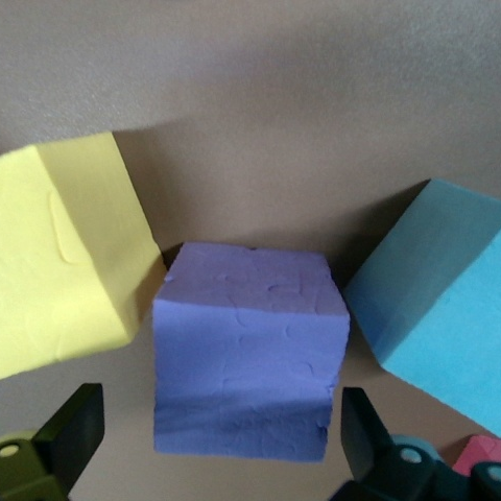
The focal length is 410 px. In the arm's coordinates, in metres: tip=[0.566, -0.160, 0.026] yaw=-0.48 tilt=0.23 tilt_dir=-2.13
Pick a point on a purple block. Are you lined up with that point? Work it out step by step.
Purple block: at (251, 324)
Spot straight below the gripper: (223, 407)
Offset right in the image ~ 0.012 m
Offset up in the image ~ 0.053 m
Image right, in the arm's axes = (cos(yaw), sin(yaw)) = (cos(-0.48), sin(-0.48)) = (0.887, -0.462)
Image up, in the arm's axes = (-sin(yaw), cos(yaw)) = (0.462, 0.887)
Move = offset right * image right + offset up * image up = 0.012 * (0.887, -0.462) + 0.053 * (0.462, 0.887) = (0.035, 0.041) m
Goal = tip + move = (0.566, -0.160) + (0.035, 0.041) = (0.601, -0.119) m
Distance to move = sqrt(0.035**2 + 0.041**2) = 0.054 m
Lined up (within 0.02 m)? 0.054 >= 0.02, so no
